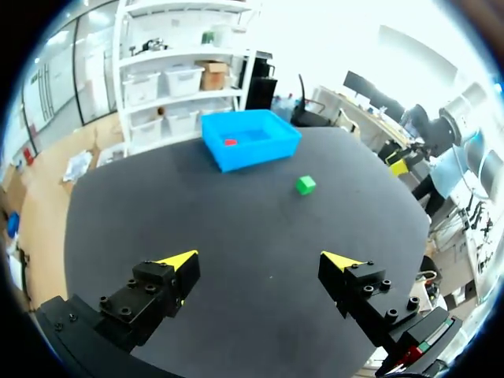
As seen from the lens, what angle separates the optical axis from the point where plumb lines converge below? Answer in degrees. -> 43
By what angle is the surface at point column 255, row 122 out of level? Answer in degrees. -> 86
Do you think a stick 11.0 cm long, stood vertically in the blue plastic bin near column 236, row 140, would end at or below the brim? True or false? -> False.
